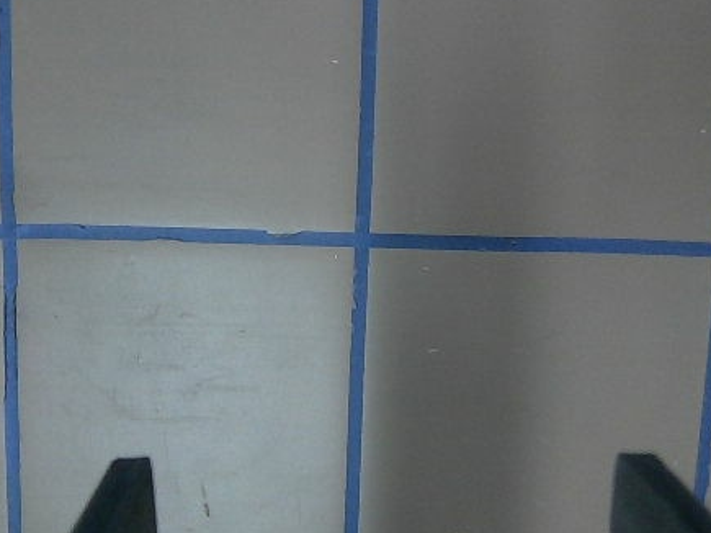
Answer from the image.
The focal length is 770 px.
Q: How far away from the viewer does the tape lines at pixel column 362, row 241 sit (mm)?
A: 516
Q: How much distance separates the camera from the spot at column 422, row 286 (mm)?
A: 519
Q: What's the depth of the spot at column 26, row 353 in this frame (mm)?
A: 522
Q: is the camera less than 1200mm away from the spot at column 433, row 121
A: yes
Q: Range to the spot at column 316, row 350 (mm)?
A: 523
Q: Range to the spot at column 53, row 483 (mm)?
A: 531
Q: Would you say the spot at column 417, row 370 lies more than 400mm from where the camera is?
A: yes
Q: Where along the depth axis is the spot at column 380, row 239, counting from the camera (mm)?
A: 515
